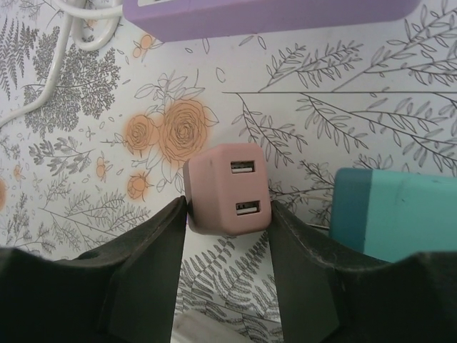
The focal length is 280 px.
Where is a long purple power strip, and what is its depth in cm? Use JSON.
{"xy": [265, 14], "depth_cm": 13.8}
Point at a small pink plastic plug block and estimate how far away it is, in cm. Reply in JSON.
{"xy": [228, 189], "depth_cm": 11.9}
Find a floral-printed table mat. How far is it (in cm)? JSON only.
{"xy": [371, 121], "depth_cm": 12.9}
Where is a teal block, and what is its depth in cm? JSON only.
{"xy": [393, 214], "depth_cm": 10.0}
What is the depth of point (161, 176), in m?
0.194
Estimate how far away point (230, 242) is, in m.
0.165
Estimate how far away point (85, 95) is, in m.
0.243
